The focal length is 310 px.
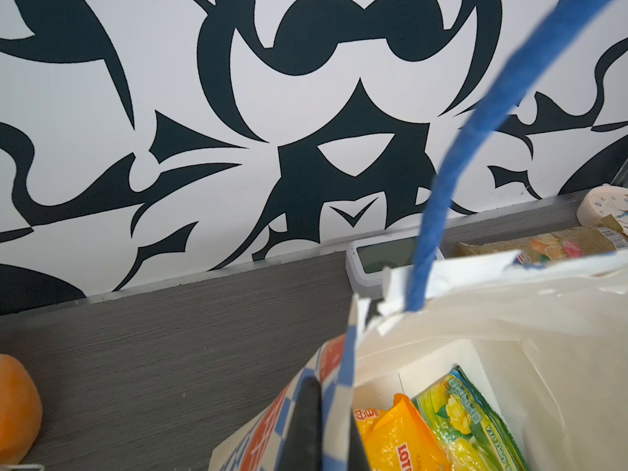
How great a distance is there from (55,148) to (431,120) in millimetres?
501

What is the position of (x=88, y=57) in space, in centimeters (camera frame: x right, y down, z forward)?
(-23.2, -17.2, 31.4)

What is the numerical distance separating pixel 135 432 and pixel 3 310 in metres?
0.325

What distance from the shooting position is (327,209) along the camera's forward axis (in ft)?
1.737

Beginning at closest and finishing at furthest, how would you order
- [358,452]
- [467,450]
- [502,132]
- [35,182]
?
[358,452] → [467,450] → [35,182] → [502,132]

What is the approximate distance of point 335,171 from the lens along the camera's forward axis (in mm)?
485

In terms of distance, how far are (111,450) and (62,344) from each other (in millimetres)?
164

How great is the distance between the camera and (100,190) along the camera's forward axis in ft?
1.346

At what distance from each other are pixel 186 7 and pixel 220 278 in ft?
1.114

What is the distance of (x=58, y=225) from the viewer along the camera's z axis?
16.73 inches

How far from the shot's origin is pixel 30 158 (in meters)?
0.363

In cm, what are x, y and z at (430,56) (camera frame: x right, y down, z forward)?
(15.6, -22.6, 40.9)

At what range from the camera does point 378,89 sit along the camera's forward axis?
41.9 cm

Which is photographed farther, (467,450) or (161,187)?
(161,187)

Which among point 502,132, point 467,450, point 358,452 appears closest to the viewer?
point 358,452

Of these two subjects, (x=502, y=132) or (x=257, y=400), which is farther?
(x=502, y=132)

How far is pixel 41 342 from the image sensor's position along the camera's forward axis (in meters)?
0.430

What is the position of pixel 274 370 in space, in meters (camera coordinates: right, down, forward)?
(-0.048, 0.158, 0.401)

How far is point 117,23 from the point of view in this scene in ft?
0.991

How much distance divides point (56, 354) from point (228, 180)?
0.309m

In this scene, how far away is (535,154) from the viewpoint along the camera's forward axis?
1.896 ft

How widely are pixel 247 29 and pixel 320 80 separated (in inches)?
4.08

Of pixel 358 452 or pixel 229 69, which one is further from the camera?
pixel 229 69
